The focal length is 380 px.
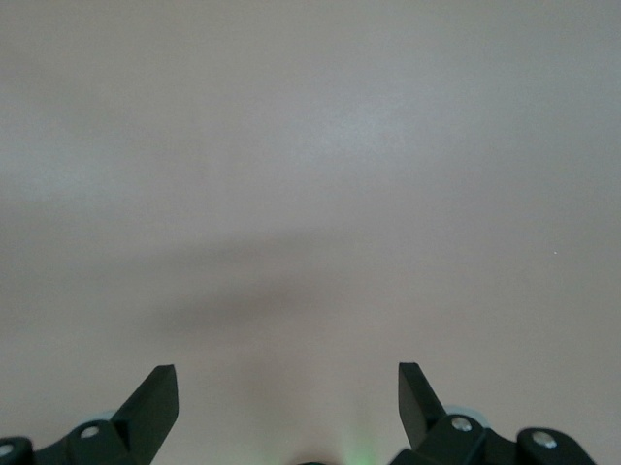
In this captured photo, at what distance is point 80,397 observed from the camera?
710 millimetres

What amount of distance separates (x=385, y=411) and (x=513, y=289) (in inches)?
12.90

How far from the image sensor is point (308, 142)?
639 mm

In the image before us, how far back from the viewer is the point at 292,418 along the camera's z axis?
713 millimetres

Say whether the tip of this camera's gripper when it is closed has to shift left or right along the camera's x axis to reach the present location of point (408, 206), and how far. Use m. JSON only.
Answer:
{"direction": "right", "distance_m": 0.177}

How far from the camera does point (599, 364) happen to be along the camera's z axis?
2.260 ft

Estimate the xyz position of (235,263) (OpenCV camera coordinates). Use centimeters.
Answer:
(-13.8, 5.1, 66.7)

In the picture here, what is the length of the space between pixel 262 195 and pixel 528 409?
63.8 cm

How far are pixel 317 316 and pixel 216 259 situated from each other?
0.208m

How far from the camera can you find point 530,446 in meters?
0.094

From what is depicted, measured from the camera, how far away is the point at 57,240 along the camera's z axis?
0.666 meters

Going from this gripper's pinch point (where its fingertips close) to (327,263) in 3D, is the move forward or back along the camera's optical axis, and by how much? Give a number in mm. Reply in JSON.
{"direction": "forward", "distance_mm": 504}

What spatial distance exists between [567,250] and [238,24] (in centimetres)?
68.5

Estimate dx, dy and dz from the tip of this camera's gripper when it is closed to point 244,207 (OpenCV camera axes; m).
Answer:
(-0.109, -0.105, 0.491)

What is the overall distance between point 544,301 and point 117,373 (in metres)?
0.800

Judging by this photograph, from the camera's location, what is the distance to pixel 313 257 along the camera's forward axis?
66.6 cm

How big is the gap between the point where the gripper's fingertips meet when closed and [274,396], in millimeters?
600

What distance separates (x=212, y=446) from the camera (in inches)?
28.53

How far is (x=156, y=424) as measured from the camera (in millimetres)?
138

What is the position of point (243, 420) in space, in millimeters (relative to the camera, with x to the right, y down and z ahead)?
(-134, 358, 715)

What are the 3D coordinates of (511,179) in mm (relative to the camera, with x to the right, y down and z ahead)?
(342, -94, 643)

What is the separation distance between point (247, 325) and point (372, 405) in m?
0.281
